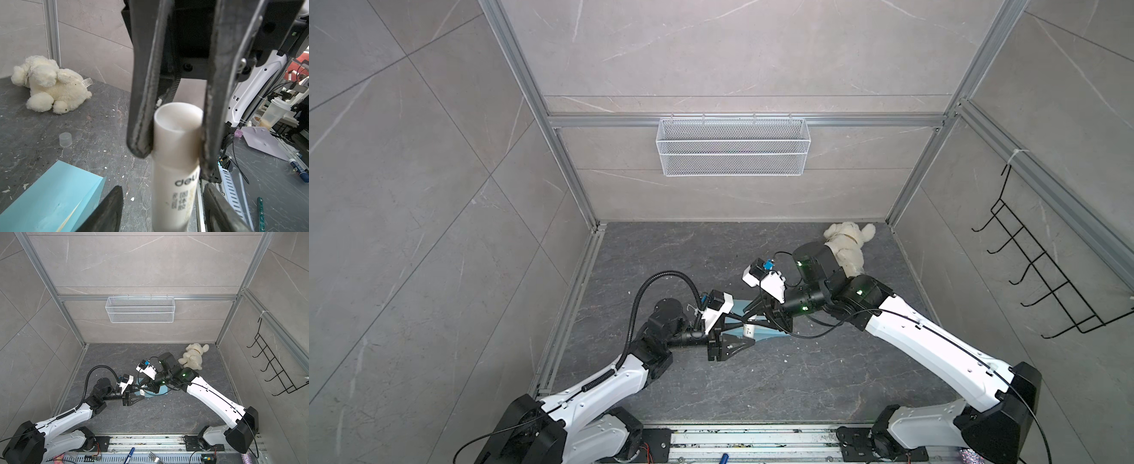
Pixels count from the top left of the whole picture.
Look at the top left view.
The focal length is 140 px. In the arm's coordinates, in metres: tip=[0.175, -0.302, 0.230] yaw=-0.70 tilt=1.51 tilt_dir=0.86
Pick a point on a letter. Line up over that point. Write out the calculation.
Letter: at (66, 222)
Going straight down, the gripper lands at: (162, 194)
Error right in the picture ≈ -0.117 m
Error up in the picture ≈ 0.062 m (measured parallel to the ground, though from here the point appears below the landing spot)
Picture right, in the arm's axes = (cos(yaw), sin(yaw)) = (cos(-0.70), sin(-0.70)) = (0.765, -0.644)
Picture up, in the arm's axes = (-sin(yaw), cos(yaw)) = (0.644, 0.765)
Move = error right * picture right + error up * picture up = -0.117 * (0.765, -0.644) + 0.062 * (0.644, 0.765) = (-0.050, 0.123) m
Target = tip + move = (0.175, -0.302) + (-0.050, 0.123) = (0.125, -0.179) m
Distance to move = sqrt((-0.050)^2 + 0.123^2) = 0.133 m
Lined up to begin with (within 0.02 m)? 0.133 >= 0.02, so no
